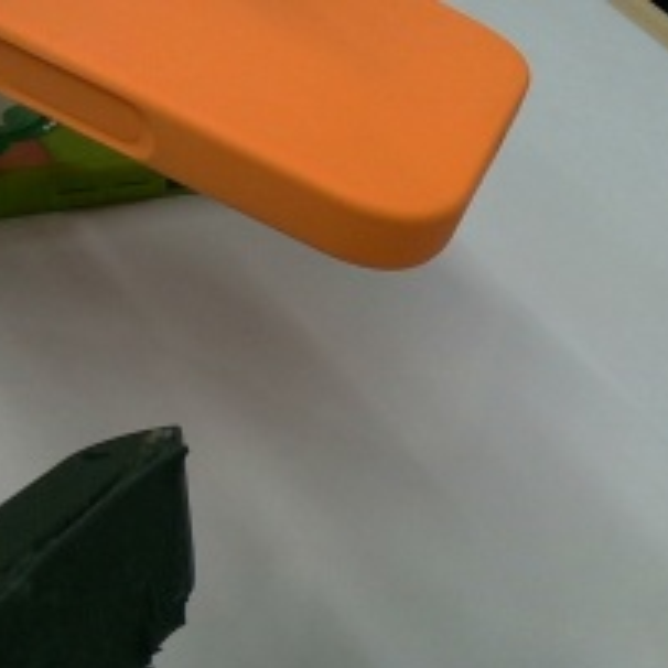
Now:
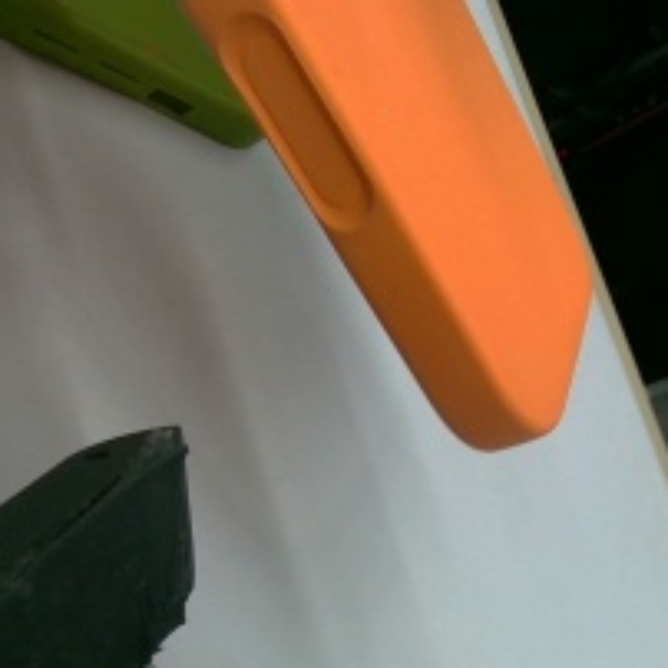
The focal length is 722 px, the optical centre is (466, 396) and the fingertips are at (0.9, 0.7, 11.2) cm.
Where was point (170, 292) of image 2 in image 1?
[254, 319]
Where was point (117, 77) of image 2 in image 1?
[133, 188]
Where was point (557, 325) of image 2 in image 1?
[454, 120]
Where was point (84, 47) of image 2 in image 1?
[96, 182]
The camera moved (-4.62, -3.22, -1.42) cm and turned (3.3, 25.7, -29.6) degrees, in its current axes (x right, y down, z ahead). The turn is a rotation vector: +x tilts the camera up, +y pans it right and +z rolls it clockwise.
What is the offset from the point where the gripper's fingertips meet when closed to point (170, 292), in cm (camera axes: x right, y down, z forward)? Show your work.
In image 1: (254, 319)
Lens distortion: small
With the camera's turn undone = (254, 319) rotated by (-3.3, -25.7, 29.6) degrees = (-80, 131)
Disparity in x = -80 - 170 = -250 px
Pixels from centre = -80 - 466 = -546 px
Depth = (focal length * move right - pixels from centre * move ahead) / disparity = (722 * (-4.62) - (-546) * (-1.42)) / (-250) = (-3335.64 - 775.32) / (-250) = -4110.96 / (-250) = 16.4 cm
Right of the camera = (x - centre x) * depth / focal length = (170 - 466) * 16.4 / 722 = -6.7 cm
Down from the camera = (y - centre y) * depth / focal length = (292 - 396) * 16.4 / 722 = -2.4 cm
From the fingertips = (right, down, depth) - fingertips = (-6.7, -2.4, 16.4) - (0.9, 0.7, 11.2) = (-7.6, -3.1, 5.2) cm
Would closing now pinch that exact spot? no
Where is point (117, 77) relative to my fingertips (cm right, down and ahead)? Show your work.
In image 1: (133, 188)
Lens distortion: small
With the camera's turn undone = (133, 188) rotated by (-3.3, -25.7, 29.6) degrees = (-150, -109)
Disparity in x = -150 - 117 = -267 px
Pixels from centre = -150 - 466 = -616 px
Depth = (focal length * move right - pixels from centre * move ahead) / disparity = (722 * (-4.62) - (-616) * (-1.42)) / (-267) = (-3335.64 - 874.72) / (-267) = -4210.36 / (-267) = 15.8 cm
Right of the camera = (x - centre x) * depth / focal length = (117 - 466) * 15.8 / 722 = -7.6 cm
Down from the camera = (y - centre y) * depth / focal length = (77 - 396) * 15.8 / 722 = -7.0 cm
From the fingertips = (right, down, depth) - fingertips = (-7.6, -7.0, 15.8) - (0.9, 0.7, 11.2) = (-8.5, -7.7, 4.6) cm
Would closing now pinch that exact spot? no
